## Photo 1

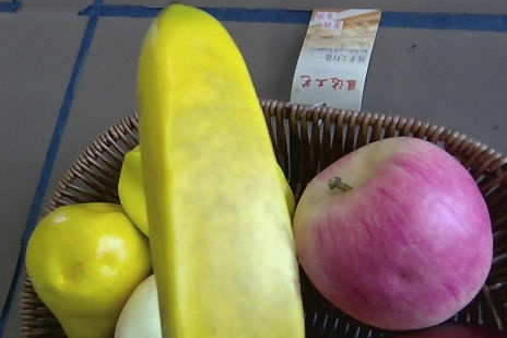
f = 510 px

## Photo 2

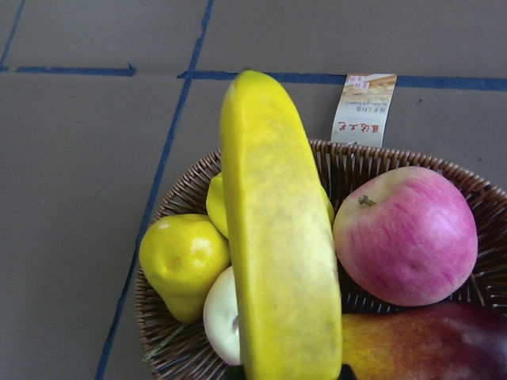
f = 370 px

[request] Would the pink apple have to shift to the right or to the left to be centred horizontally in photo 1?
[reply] left
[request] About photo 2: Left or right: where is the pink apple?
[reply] right
